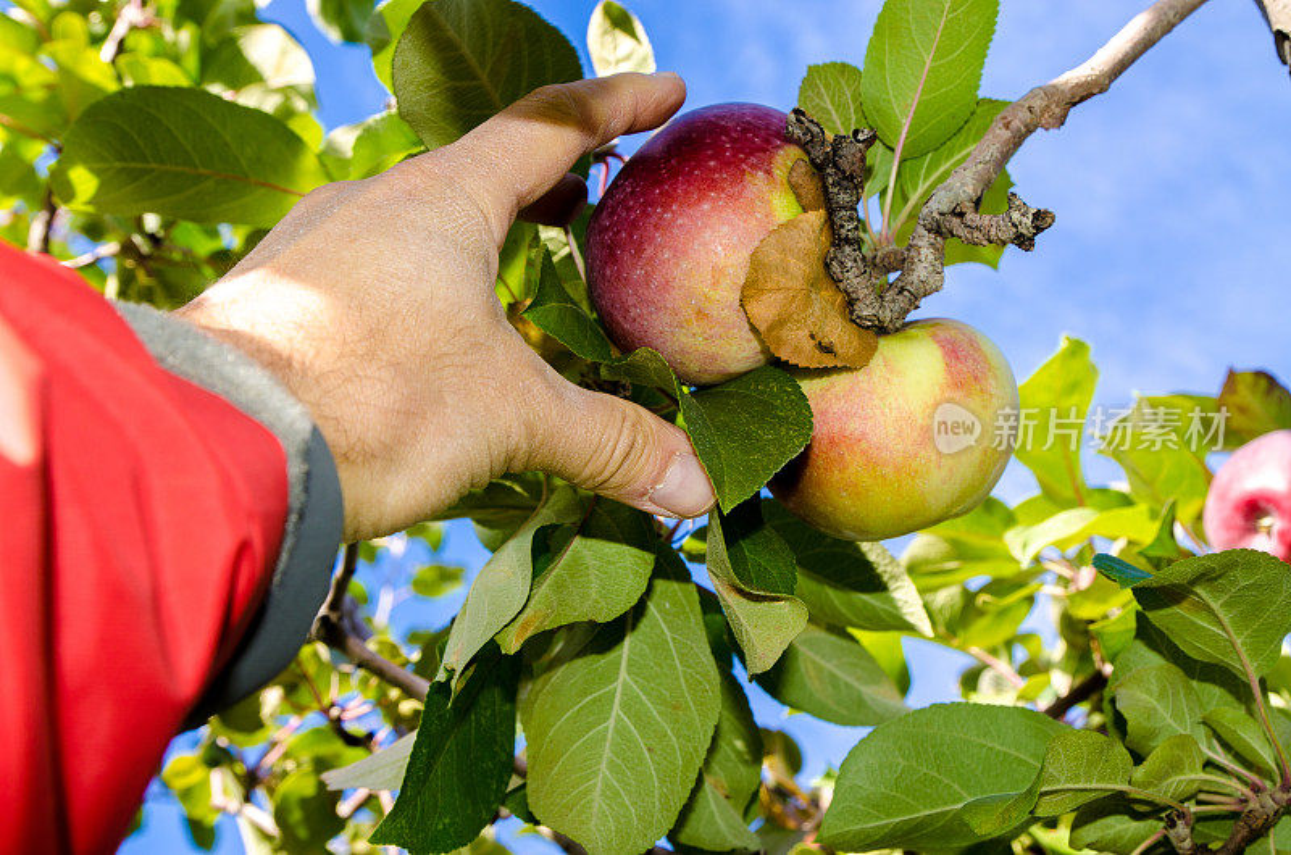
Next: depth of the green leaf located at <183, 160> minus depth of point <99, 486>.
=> 192 mm
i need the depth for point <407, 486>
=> 306 mm
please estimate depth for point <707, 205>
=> 338 mm
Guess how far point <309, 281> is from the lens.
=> 305 mm
